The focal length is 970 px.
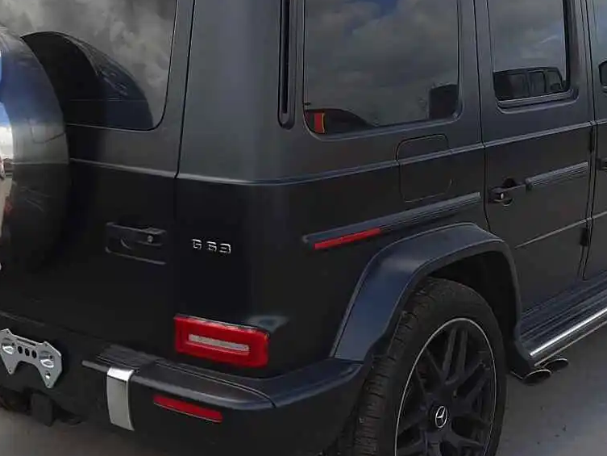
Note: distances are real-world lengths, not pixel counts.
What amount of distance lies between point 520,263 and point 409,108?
935 mm

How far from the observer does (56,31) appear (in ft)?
9.35

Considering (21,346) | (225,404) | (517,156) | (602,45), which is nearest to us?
(225,404)

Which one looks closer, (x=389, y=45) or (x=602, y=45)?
(x=389, y=45)

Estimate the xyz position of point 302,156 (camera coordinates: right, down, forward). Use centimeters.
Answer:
(0, -19, 259)

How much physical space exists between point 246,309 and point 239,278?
9cm

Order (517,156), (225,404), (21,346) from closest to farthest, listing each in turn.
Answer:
(225,404), (21,346), (517,156)

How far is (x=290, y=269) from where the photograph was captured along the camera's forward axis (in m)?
2.58

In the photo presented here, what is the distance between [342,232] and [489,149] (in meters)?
0.85

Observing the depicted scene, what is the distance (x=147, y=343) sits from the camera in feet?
9.04

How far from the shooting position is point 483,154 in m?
3.30

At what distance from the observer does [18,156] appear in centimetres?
259

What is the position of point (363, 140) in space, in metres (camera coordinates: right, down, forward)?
(0.17, -0.25, 2.79)

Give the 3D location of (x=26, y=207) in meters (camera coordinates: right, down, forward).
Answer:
(-0.76, -0.06, 2.65)

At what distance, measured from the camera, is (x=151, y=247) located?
2.67 metres

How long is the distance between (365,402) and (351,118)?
0.83 metres

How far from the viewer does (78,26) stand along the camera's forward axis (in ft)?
9.17

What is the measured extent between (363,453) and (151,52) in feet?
4.28

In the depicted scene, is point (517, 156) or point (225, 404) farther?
point (517, 156)

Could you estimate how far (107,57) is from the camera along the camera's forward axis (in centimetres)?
275

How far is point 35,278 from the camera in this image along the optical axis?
2.94 meters

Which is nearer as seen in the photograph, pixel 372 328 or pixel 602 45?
pixel 372 328

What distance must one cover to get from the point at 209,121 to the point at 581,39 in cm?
208
